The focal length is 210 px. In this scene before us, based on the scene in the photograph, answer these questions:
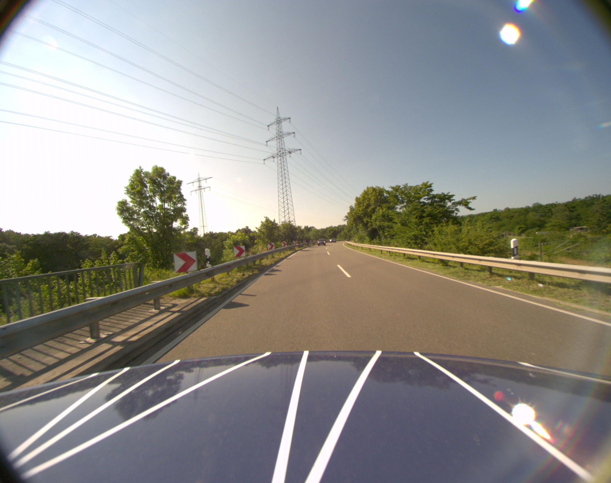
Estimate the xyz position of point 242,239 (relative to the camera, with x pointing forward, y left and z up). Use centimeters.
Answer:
(2086, 622, 46)

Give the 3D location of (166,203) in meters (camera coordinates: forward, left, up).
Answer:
(13.61, 8.88, 2.56)

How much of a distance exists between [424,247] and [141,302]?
1887 cm

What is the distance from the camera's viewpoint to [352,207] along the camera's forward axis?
3522 cm

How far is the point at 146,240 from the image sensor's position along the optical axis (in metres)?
13.1

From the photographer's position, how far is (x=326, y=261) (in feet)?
48.3

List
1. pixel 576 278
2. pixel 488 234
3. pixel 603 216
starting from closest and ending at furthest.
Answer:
pixel 576 278 → pixel 488 234 → pixel 603 216

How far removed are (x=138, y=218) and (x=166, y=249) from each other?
2813 millimetres

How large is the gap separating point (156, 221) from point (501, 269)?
1616cm

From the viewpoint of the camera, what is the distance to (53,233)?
6964 cm

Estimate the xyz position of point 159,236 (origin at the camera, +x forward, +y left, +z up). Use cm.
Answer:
(1278, 877, 45)

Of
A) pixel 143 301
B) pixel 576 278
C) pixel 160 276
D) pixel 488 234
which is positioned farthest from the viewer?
pixel 488 234

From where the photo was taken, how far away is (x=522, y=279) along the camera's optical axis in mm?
6837

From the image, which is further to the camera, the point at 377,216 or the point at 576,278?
the point at 377,216

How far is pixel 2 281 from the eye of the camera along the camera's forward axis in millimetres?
7581

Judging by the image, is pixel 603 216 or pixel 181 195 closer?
pixel 181 195

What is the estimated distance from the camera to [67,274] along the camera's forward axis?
67.9m

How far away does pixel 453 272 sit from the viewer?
26.9 feet

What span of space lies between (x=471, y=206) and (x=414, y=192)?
517 cm

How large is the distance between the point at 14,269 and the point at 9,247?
9261 centimetres

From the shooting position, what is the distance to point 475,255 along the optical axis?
12.7 m

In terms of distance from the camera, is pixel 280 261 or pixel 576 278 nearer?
pixel 576 278

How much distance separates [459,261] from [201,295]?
904cm
